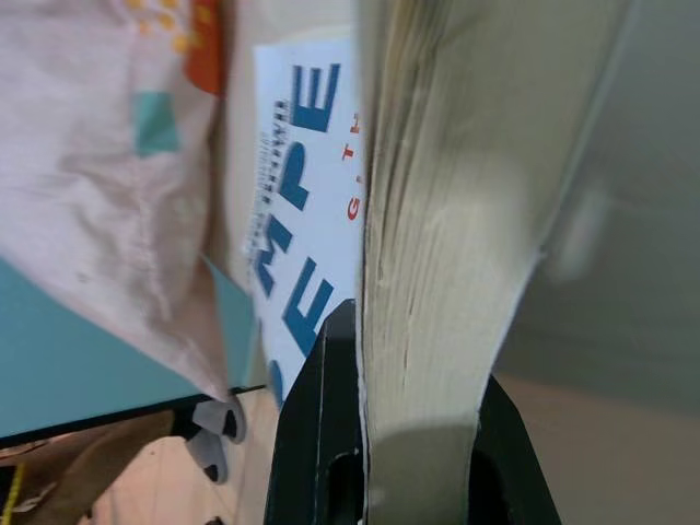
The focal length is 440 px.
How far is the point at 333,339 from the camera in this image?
78mm

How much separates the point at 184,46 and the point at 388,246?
11.40 inches

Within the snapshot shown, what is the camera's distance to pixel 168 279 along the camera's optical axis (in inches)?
13.44

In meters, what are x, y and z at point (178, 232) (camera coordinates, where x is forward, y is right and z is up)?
(0.339, -0.131, 0.019)

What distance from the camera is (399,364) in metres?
0.062

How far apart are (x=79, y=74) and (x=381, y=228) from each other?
0.947 ft

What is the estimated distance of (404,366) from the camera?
0.062m

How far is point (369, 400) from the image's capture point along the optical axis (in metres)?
0.064

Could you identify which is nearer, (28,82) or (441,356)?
(441,356)

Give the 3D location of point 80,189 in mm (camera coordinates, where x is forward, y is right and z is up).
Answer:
(289, -176, 44)

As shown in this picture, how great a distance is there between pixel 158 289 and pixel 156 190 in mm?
75

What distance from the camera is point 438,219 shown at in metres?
0.062

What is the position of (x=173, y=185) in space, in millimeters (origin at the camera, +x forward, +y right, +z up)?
(322, -128, 52)

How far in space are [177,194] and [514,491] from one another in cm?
31.5

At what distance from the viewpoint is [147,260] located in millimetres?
324

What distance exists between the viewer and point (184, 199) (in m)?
0.335

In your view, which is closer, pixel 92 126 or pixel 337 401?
pixel 337 401

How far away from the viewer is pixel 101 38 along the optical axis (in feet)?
0.888

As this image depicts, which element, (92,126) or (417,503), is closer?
(417,503)

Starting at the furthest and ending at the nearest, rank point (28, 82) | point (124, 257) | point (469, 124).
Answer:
point (124, 257)
point (28, 82)
point (469, 124)

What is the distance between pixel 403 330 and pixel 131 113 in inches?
11.40

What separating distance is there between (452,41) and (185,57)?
0.286 metres

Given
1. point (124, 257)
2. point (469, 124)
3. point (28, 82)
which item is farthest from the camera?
point (124, 257)
